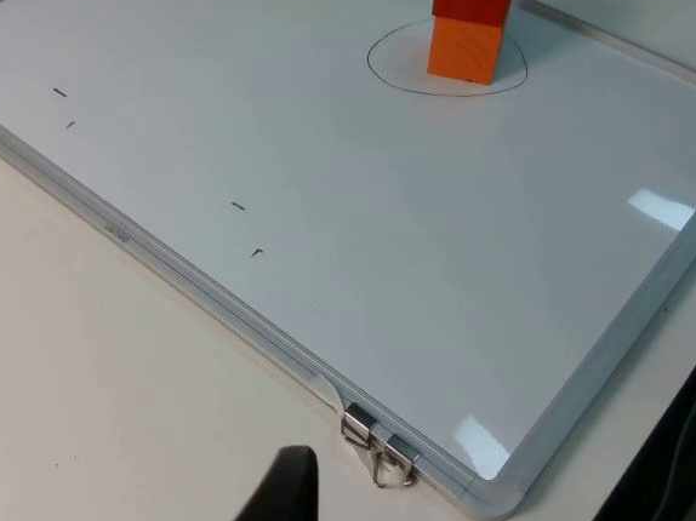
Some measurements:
I'd like the distance from the camera to the spot at column 398, row 476. Answer in a sentence.
The depth is 15.6 in.
What depth does the camera see the spot at column 417, row 63 at? Tell me briefly.
Estimated at 23.5 in.
What is the depth value of the spot at column 6, row 242? Tell me briefly.
Around 19.8 in.
Which of the spot at column 281, row 16 or the spot at column 559, row 193 is the shorter distance from the camera? Answer in a sentence.
Pretty sure it's the spot at column 559, row 193.
